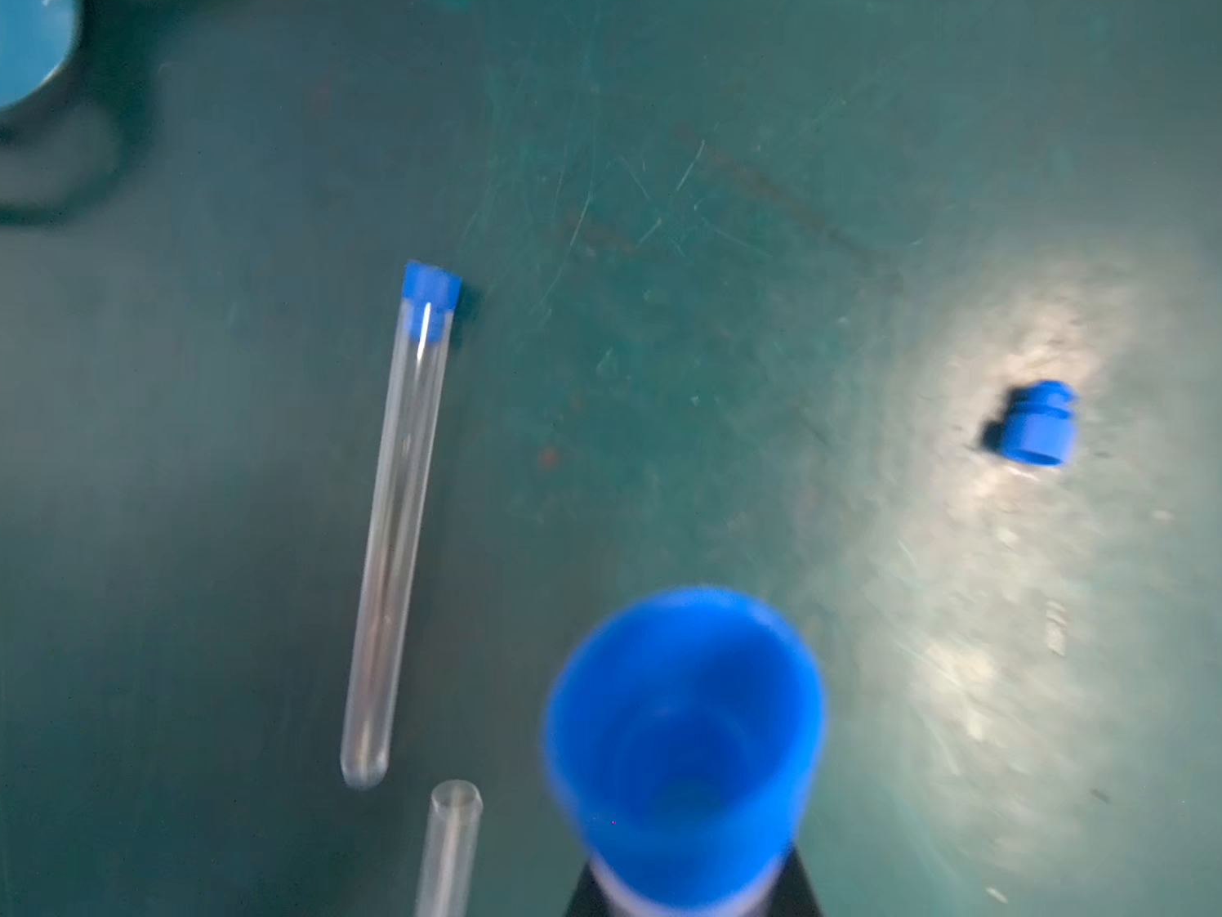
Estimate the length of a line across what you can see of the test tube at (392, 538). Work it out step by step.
Real span ≈ 16.6 cm
Endpoints: (355, 788), (434, 267)
Span in the image = sqrt((434 - 355)^2 + (788 - 267)^2) = 527 px
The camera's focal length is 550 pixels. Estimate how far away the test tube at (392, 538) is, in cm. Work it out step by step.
Depth = focal length * real span / span in the image = 550 * 16.6 / 527 = 17.3 cm
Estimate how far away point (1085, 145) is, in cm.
14.9
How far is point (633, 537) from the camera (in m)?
0.172
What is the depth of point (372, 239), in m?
0.175
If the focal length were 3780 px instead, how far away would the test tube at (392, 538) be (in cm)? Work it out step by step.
Depth = focal length * real span / span in the image = 3780 * 16.6 / 527 = 119.1 cm
